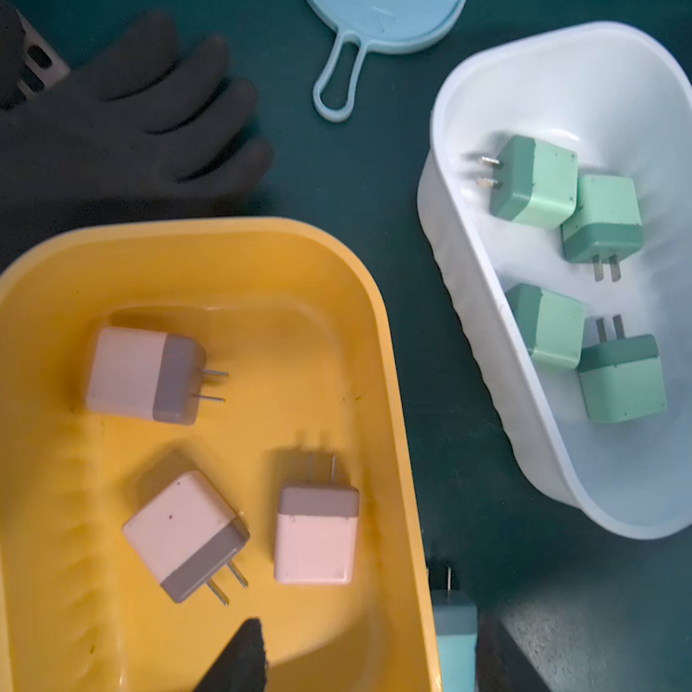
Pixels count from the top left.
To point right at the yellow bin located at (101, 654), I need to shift 12.9 cm left and 11.2 cm down.
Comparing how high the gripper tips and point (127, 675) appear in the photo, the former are higher.
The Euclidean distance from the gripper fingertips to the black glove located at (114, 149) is 23.0 cm.
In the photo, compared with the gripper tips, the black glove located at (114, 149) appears higher.
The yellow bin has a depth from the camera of 20.0 cm.
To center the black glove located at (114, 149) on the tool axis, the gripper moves 12.7 cm left and 9.0 cm up.
